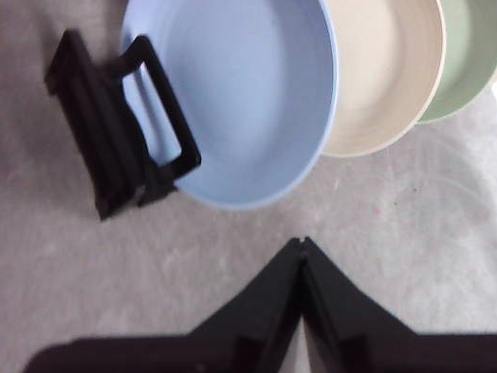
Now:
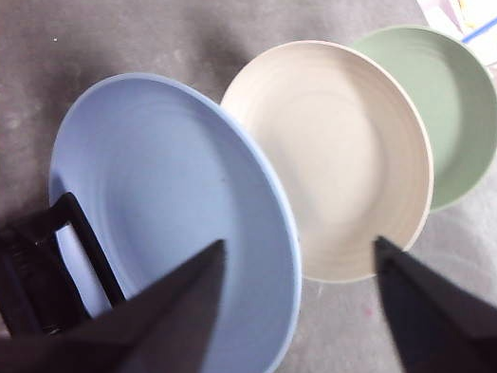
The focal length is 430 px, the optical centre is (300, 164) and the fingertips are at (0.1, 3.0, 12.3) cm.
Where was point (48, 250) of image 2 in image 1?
[119, 94]
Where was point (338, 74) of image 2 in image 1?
out of view
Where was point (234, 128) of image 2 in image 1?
out of view
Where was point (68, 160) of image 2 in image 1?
[141, 11]
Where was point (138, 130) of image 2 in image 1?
out of view
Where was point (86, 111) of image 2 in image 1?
out of view
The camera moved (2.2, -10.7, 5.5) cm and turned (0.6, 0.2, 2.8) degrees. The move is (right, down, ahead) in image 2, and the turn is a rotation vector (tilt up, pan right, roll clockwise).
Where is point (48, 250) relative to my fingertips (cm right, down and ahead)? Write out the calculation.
In image 1: (119, 94)
Lens distortion: small
Corrected for the turn = (119, 94) rotated by (-0.6, -0.2, -2.8) degrees = (114, 107)
Disparity in y = 107 - 250 = -143 px
Pixels from centre = 107 - 164 = -57 px
Depth = (focal length * move down - pixels from centre * move ahead) / disparity = (430 * (-10.7) - (-57) * 5.5) / (-143) = (-4601 - (-313.5)) / (-143) = -4287.5 / (-143) = 30.0 cm
Right of the camera ~ -17.4 cm
Down from the camera ~ 5.9 cm
Offset = (right, down, depth) - fingertips = (-17.4, 5.9, 30.0) - (0.1, 3.0, 12.3) = (-17.5, 2.9, 17.7) cm
Would the fingertips close on that exact spot? no
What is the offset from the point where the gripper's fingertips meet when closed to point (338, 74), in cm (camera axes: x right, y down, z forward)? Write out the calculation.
In image 1: out of view, so can't triangulate
Depth by eye ~ 34.3 cm
Right of the camera = (x - centre x) * depth / focal length = (338 - 300) * 34.3 / 430 = 3.0 cm
Down from the camera = (y - centre y) * depth / focal length = (74 - 164) * 34.3 / 430 = -7.2 cm
Offset = (right, down, depth) - fingertips = (3.0, -7.2, 34.3) - (0.1, 3.0, 12.3) = (2.9, -10.2, 22.0) cm
Would the fingertips close on that exact spot? no
